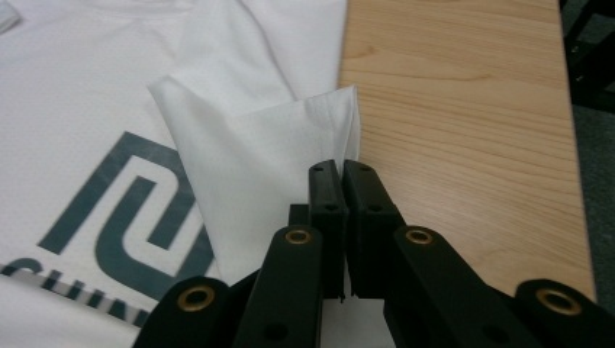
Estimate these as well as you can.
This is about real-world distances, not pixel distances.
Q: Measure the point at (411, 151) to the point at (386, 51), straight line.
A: ~6.5 cm
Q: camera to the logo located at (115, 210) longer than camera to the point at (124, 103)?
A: no
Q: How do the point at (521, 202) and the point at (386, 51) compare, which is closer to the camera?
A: the point at (521, 202)
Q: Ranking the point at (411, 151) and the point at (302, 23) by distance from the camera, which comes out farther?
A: the point at (302, 23)
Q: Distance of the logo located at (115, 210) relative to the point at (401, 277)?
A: ~11.7 cm
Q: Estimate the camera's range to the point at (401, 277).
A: ~6.7 cm
